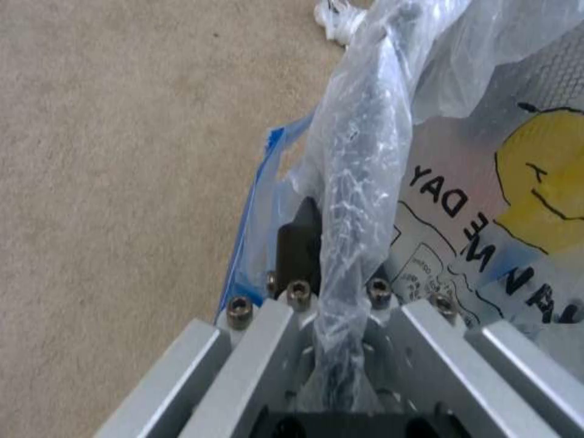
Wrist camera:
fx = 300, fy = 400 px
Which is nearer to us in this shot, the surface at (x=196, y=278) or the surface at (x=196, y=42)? the surface at (x=196, y=278)
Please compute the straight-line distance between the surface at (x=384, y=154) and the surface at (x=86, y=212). ~46.2 centimeters
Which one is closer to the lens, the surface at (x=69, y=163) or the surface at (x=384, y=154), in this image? the surface at (x=384, y=154)
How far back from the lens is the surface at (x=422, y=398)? ~8.2 centimeters
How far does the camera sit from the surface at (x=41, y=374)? ~35.8 centimeters
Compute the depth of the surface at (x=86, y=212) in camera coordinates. ~42.3 centimeters
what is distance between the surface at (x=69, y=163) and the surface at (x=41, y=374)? ~21.9 centimeters
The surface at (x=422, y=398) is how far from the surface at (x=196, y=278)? ~39.9 centimeters
